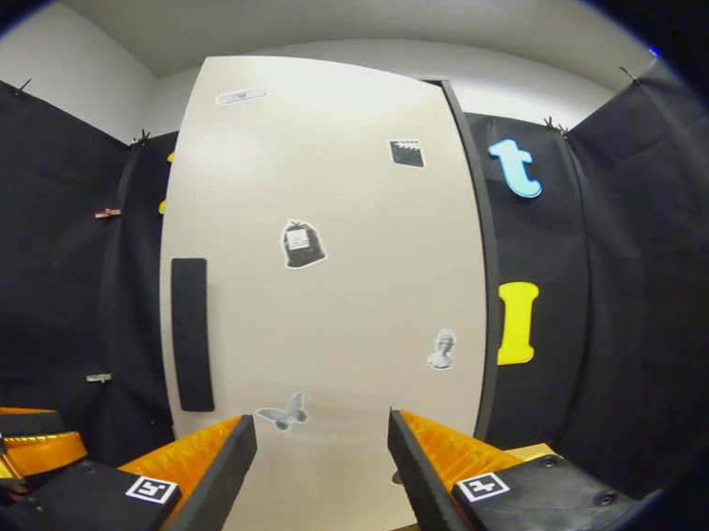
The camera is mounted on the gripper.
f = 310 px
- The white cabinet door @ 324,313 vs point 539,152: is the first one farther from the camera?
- no
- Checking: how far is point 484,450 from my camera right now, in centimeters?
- 9.1 cm
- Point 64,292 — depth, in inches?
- 23.3 in
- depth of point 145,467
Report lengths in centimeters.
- 6.7 cm
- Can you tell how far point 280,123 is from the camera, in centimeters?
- 29.2 cm
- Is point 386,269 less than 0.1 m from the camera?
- no
